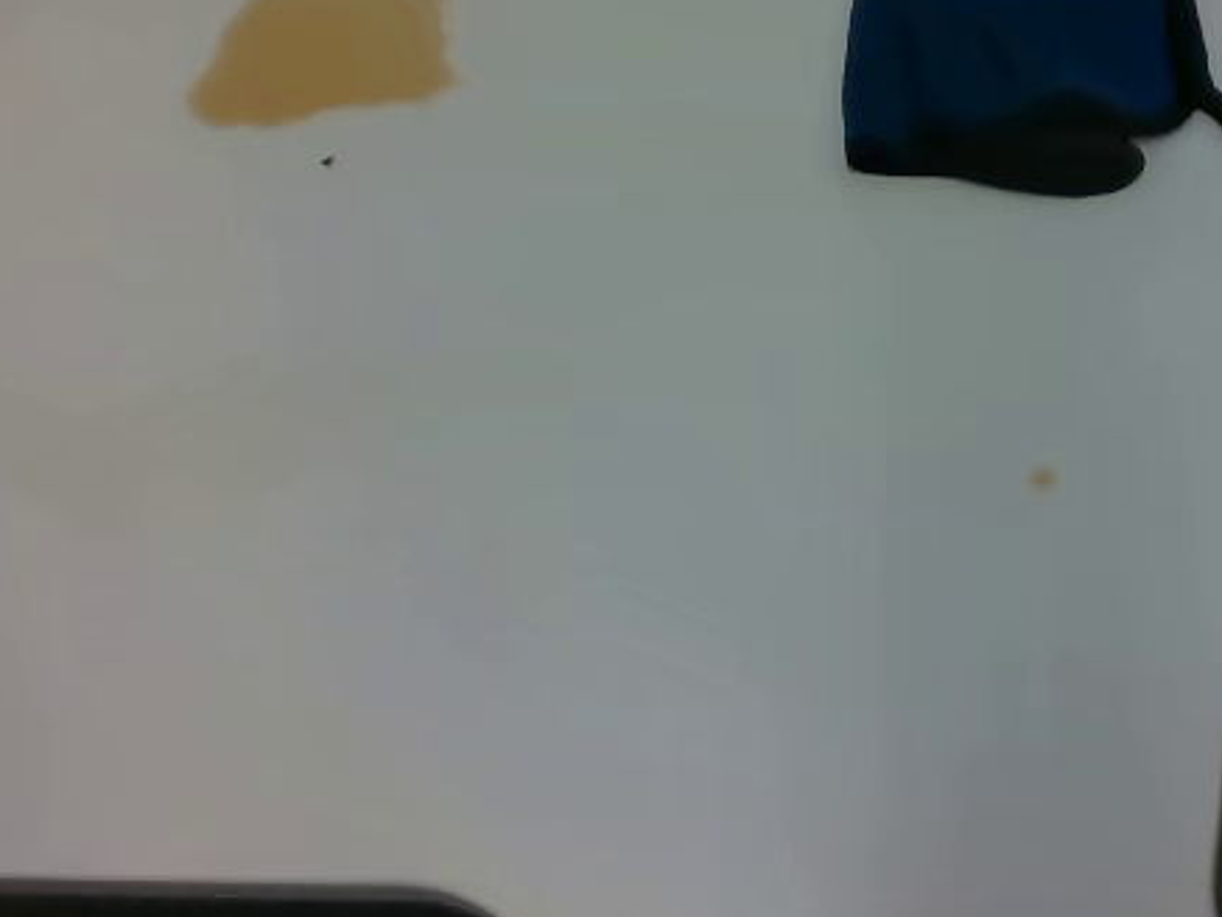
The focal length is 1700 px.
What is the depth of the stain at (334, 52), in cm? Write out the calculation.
Physical size ≈ 8.7 cm
Opposite edges: (230, 24), (451, 85)
Size in the image = √((451 − 230)² + (85 − 24)²) = 229 px
Distance = focal length × physical size / size in the image = 1700 × 8.7 / 229 = 64.6 cm
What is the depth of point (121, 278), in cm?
56.2
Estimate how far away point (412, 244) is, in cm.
56.7
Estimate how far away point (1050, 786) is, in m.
0.467
